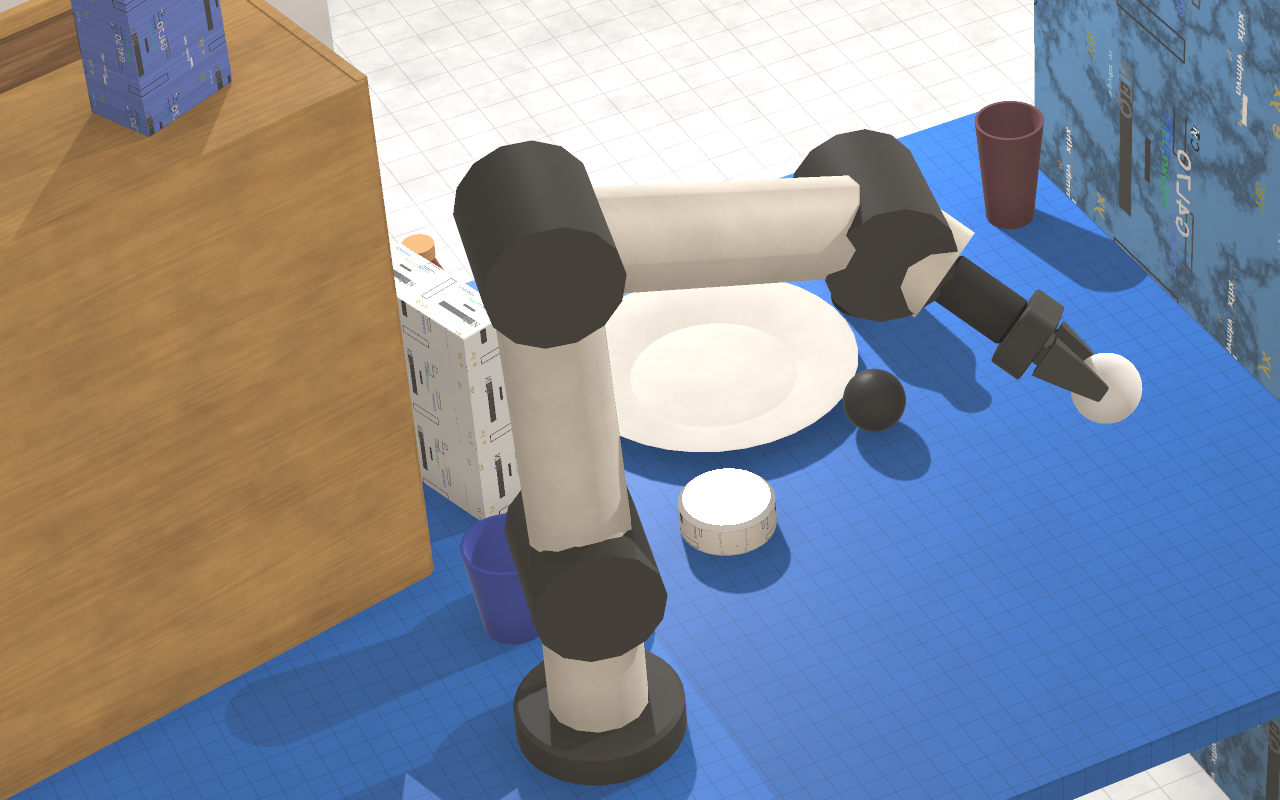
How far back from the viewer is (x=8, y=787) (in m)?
3.052

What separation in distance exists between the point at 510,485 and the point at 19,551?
0.515 meters

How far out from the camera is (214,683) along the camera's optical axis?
10.308 feet

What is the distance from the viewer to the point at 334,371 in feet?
10.022

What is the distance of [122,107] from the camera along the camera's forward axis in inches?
113.53

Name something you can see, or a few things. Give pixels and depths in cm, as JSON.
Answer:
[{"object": "ball", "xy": [1117, 392], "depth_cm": 294.9}, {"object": "box", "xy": [455, 388], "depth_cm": 321.2}]

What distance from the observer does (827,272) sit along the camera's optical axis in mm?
2925

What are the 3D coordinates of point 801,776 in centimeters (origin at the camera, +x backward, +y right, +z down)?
(-301.5, 13.0, 30.4)

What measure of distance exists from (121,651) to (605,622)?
1.377 ft

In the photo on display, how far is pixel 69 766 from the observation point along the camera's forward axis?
121.37 inches

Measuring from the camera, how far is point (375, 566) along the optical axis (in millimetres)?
3194

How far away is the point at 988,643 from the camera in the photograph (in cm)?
312.4

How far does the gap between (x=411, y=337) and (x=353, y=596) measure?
0.754 feet

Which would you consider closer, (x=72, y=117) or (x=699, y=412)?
(x=72, y=117)

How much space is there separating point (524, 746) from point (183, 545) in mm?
323

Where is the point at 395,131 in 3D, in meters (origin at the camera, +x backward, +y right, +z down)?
(-4.978, -0.326, -0.358)

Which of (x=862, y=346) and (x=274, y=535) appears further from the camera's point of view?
(x=862, y=346)

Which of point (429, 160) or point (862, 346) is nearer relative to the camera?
point (862, 346)
